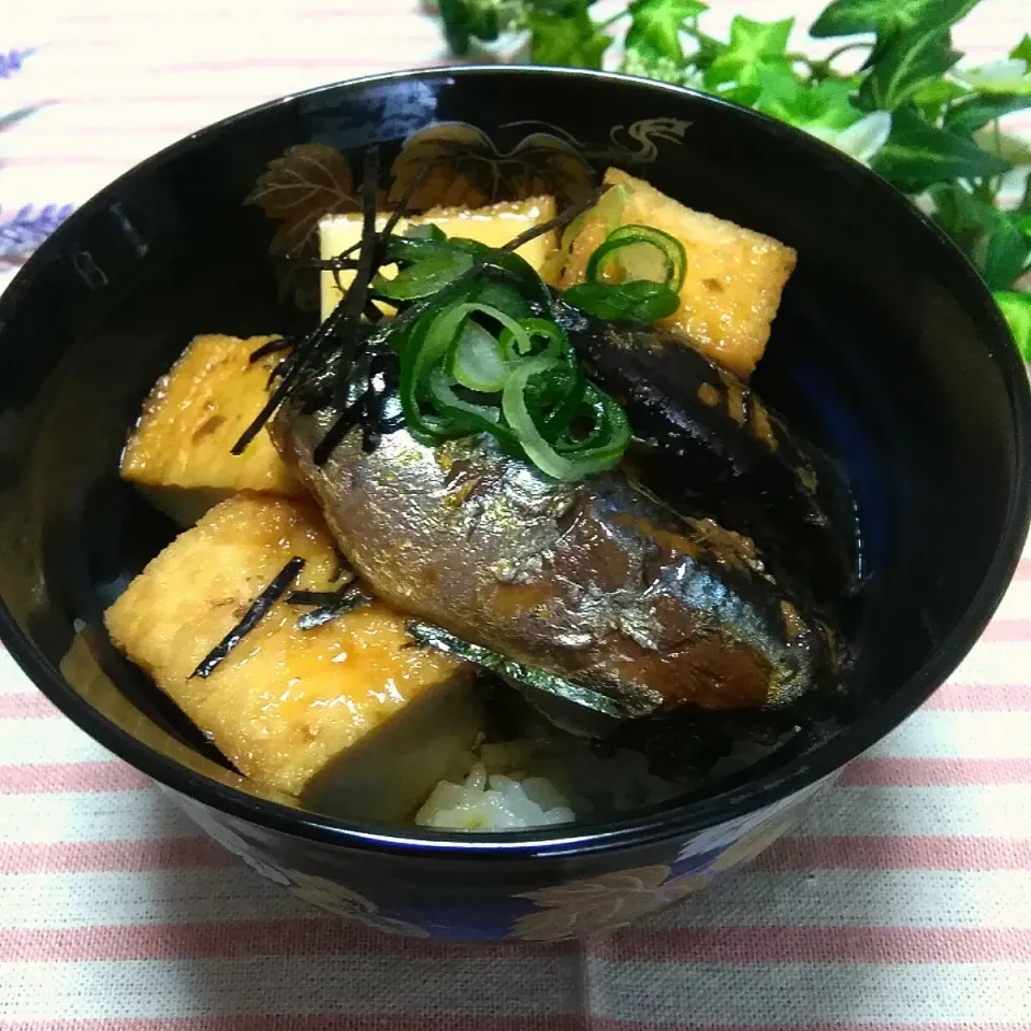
Distance from camera to the golden brown tofu near (275,661): does it exceed 5 inches? Reply YES or NO.
YES.
Between the spot at (585,542) and the golden brown tofu near (275,661), how far is it? No need to be exact.
Straight line: 2 inches.
i need the depth for the braised fish piece near (560,568)
No need to be exact.
8 inches from the camera.
what depth is the spot at (694,267) at
No need to be exact.
It's about 10 inches away.
Please determine how far apart the braised fish piece near (560,568) and the spot at (72,478) are. No need to be exact.
It comes to 3 inches.
how far is it the spot at (320,601) to the spot at (694,267)
No need to be exact.
3 inches or so.
Quick one: depth of the spot at (72,478)? No need to be exact.
Close to 10 inches.
